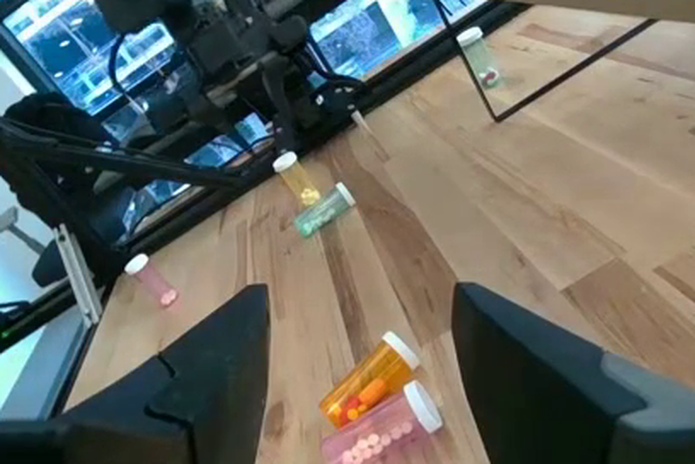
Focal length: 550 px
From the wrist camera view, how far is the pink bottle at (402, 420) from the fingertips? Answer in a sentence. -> The gap is 0.219 meters.
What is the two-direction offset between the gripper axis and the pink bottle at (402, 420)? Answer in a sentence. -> It's 0.036 meters right and 0.159 meters down.
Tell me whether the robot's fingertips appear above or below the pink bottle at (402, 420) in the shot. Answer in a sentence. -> In the shot, the robot's fingertips are above the pink bottle at (402, 420).
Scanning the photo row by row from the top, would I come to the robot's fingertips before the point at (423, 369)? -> Yes.
